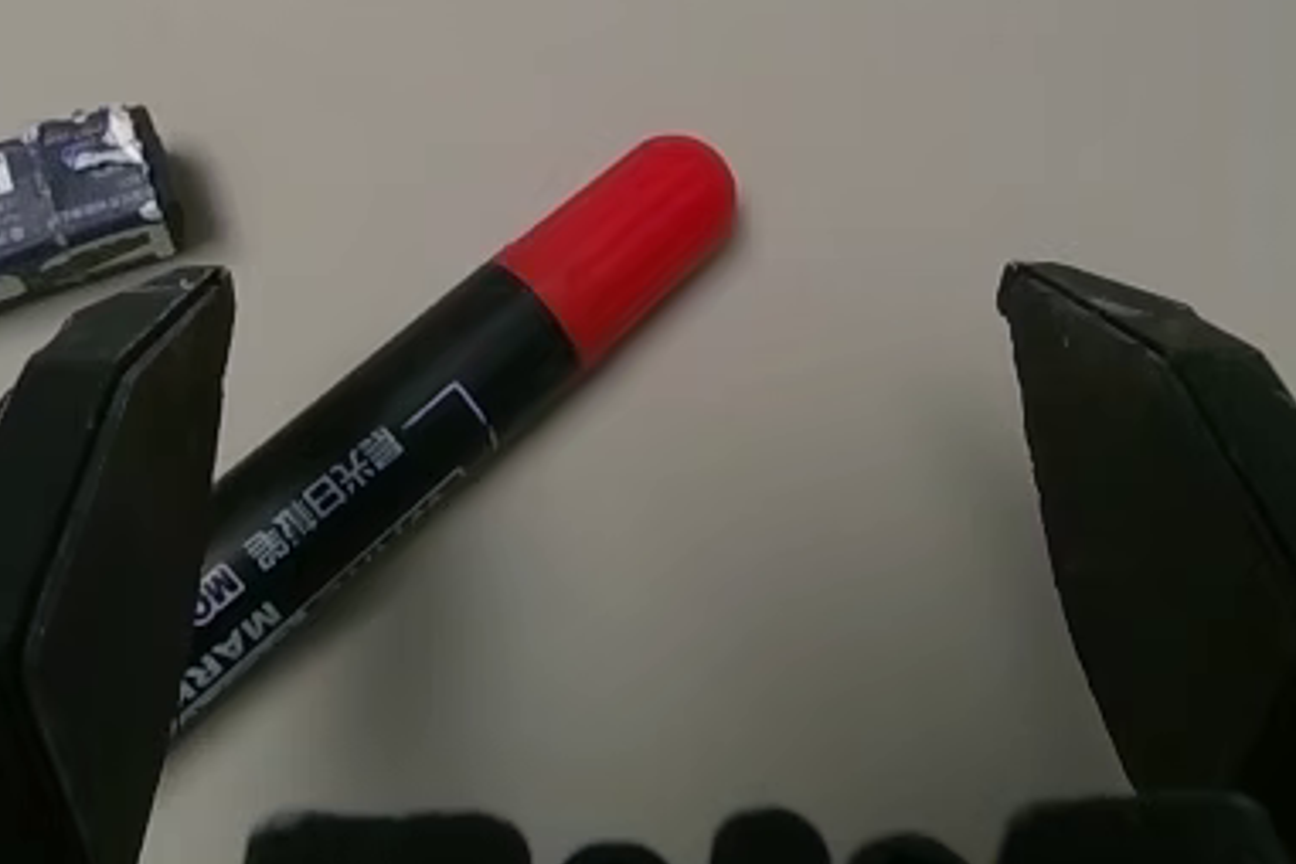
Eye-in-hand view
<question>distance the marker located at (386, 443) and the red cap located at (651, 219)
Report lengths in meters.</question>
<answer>0.043 meters</answer>
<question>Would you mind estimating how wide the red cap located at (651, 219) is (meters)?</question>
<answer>0.017 meters</answer>
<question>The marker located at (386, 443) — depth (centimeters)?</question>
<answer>15.4 centimeters</answer>
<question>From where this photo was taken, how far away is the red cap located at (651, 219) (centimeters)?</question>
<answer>16.8 centimeters</answer>
